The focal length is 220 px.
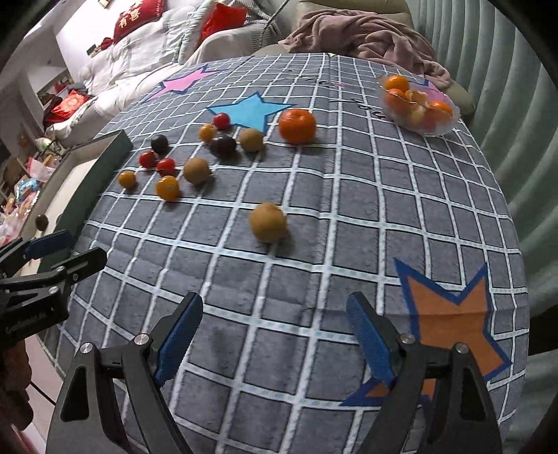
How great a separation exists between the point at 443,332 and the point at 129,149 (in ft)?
1.380

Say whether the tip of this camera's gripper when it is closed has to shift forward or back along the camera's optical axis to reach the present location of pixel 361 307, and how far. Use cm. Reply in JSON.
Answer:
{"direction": "back", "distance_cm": 3.5}

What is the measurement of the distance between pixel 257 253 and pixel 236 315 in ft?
0.146

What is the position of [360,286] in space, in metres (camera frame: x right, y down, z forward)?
(0.057, 0.031, 0.130)

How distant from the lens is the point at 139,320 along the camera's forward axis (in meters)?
0.132

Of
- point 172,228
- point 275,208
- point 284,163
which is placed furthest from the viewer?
point 284,163

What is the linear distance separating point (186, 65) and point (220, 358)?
47.49 inches

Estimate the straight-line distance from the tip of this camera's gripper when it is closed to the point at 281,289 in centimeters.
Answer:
0.8

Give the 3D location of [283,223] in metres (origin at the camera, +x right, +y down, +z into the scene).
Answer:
(0.006, -0.010, 0.140)

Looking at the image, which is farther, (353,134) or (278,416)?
(353,134)

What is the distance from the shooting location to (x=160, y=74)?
847 millimetres

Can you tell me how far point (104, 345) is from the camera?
0.121 meters

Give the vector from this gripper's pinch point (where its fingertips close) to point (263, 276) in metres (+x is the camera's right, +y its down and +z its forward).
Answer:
(-0.008, -0.012, 0.012)

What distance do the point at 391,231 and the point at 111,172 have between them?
13.38 inches

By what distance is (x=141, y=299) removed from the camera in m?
0.140

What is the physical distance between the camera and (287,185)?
0.580 ft

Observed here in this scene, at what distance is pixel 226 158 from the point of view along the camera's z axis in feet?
0.673

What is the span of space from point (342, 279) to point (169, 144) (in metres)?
0.258

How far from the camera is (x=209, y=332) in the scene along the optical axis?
126mm

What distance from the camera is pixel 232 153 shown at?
0.208 m

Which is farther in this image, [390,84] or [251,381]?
[390,84]

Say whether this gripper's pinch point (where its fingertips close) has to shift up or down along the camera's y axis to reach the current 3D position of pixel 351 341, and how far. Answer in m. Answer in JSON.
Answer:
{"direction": "down", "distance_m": 0.026}

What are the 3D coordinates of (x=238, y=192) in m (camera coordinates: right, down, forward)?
(-0.030, -0.040, 0.180)

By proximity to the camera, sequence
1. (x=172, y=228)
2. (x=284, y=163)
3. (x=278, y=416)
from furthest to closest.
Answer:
(x=284, y=163), (x=172, y=228), (x=278, y=416)

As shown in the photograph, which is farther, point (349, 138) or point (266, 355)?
point (349, 138)

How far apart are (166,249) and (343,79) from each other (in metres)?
0.397

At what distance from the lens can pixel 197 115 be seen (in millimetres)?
268
